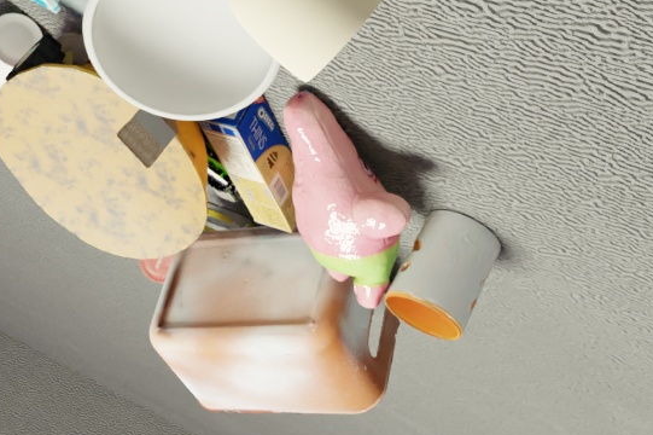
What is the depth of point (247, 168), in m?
1.171
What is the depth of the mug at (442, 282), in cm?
112.0
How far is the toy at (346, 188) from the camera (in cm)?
111.0
